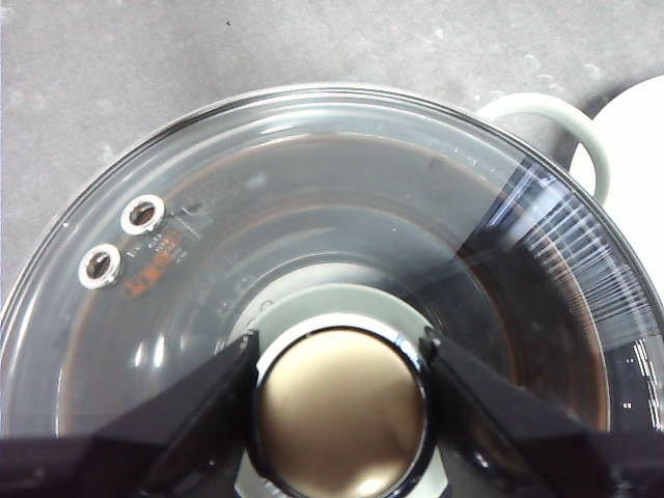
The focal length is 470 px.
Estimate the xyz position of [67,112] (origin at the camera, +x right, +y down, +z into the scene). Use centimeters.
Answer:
(-19.0, -9.6, 33.1)

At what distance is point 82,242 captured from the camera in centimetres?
15.4

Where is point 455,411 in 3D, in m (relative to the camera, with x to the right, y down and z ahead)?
(0.025, 0.036, 0.104)

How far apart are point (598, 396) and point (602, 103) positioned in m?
0.255

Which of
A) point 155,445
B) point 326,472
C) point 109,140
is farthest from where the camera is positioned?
point 109,140

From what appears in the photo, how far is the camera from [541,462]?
0.071 metres

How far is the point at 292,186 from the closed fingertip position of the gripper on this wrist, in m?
0.061

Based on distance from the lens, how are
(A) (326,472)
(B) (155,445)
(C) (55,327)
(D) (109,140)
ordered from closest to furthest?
(B) (155,445), (A) (326,472), (C) (55,327), (D) (109,140)

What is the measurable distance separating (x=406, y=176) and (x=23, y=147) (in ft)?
0.971

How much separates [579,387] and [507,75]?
0.819 feet

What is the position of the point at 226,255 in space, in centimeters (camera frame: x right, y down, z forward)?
(-4.0, 0.2, 16.8)

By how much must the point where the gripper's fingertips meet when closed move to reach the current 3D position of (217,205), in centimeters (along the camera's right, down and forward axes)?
(-4.2, -4.2, 3.0)

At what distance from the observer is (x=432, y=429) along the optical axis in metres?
0.106

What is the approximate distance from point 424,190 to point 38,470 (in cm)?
13.8

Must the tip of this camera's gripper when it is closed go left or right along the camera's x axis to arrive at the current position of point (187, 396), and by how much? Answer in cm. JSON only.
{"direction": "left", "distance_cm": 3.0}

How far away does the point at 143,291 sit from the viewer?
160mm

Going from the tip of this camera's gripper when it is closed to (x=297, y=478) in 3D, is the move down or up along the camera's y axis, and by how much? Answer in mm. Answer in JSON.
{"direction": "down", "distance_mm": 21}

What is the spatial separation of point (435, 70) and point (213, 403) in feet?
0.991

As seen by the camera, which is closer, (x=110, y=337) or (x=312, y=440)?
(x=312, y=440)

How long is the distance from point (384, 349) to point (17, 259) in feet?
1.005

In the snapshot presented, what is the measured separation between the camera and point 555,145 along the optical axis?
0.325 meters

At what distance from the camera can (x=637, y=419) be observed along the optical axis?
145mm

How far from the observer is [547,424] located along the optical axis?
81 mm

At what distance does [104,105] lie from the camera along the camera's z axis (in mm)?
331

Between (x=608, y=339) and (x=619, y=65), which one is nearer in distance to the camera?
(x=608, y=339)

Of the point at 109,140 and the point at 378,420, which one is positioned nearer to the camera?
the point at 378,420

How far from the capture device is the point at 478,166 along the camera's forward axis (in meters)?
0.164
